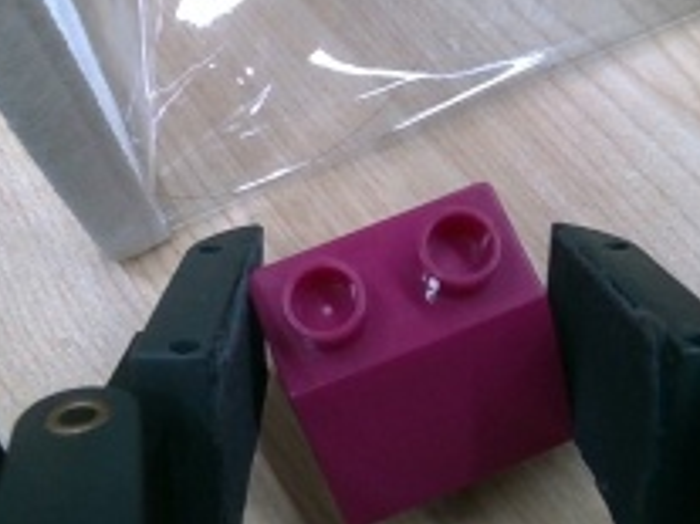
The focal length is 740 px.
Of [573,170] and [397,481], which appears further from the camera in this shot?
[573,170]

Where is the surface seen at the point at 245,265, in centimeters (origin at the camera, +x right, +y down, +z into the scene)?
(-1.2, 0.0, 8.5)

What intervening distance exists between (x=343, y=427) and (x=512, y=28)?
0.263 feet

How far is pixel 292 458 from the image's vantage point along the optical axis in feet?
0.352

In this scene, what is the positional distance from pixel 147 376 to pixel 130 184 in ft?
0.141

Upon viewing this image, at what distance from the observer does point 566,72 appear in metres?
0.123

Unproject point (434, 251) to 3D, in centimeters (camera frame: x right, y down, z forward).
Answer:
(0.9, -0.1, 8.3)

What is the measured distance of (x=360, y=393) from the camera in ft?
0.256

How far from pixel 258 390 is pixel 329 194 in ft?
0.138

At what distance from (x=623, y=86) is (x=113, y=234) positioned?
86 millimetres

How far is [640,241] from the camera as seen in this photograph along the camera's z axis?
11.4 centimetres

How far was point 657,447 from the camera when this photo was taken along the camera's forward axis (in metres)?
0.068

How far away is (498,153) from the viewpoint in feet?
0.393

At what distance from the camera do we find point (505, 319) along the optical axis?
0.261ft

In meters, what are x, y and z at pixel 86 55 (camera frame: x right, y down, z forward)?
(-0.047, -0.037, 0.129)

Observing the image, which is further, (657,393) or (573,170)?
(573,170)

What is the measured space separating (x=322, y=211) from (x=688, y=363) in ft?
0.217

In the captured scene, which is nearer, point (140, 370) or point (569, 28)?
point (140, 370)

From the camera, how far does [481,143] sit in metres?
0.120

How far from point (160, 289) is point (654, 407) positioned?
7.6 cm

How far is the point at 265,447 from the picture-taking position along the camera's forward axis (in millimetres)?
108
